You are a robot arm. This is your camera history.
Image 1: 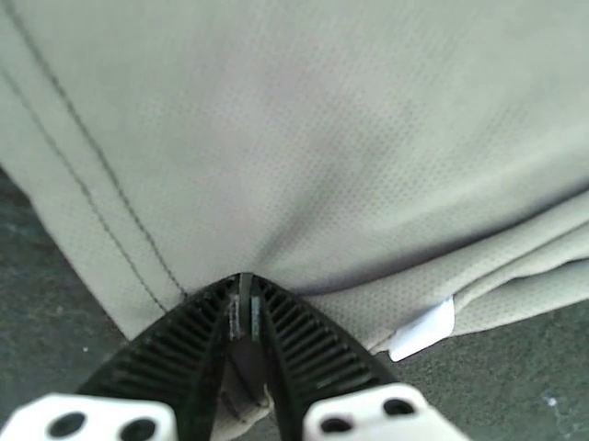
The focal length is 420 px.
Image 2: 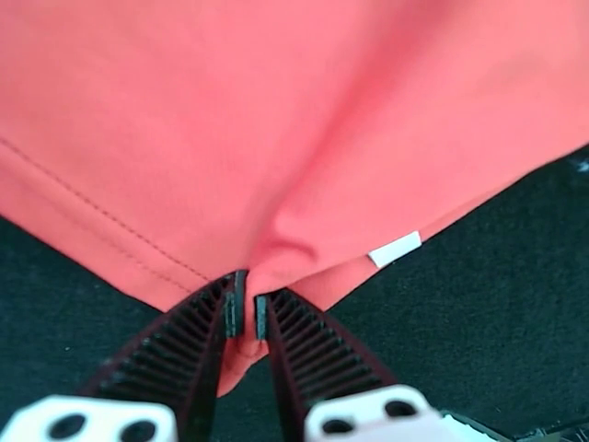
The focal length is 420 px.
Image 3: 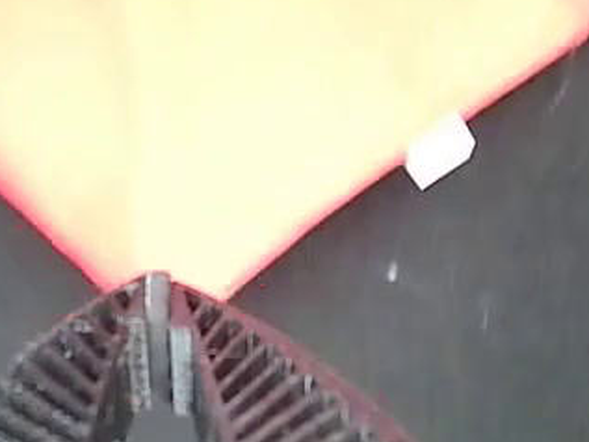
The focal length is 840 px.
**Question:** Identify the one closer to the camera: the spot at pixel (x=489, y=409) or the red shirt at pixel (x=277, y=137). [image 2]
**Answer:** the red shirt at pixel (x=277, y=137)

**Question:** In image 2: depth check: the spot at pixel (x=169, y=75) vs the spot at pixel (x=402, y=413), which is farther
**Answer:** the spot at pixel (x=169, y=75)

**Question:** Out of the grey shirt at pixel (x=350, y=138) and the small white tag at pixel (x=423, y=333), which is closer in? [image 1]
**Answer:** the grey shirt

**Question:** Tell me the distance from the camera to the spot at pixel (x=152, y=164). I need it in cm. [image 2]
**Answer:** 12 cm

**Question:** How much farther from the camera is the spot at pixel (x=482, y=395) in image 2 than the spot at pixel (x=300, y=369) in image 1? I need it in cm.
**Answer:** 5 cm

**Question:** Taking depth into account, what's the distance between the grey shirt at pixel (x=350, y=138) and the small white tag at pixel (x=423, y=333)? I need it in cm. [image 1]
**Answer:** 8 cm

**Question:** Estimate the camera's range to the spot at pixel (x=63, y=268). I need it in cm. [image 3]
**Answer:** 23 cm

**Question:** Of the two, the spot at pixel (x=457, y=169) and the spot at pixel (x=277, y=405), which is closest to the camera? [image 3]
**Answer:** the spot at pixel (x=277, y=405)

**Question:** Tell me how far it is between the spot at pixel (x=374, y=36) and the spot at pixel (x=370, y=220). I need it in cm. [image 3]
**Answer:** 5 cm

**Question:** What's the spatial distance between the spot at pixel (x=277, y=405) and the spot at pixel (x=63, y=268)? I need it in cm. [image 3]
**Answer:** 14 cm

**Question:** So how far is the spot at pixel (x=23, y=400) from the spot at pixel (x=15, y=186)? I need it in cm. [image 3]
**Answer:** 13 cm

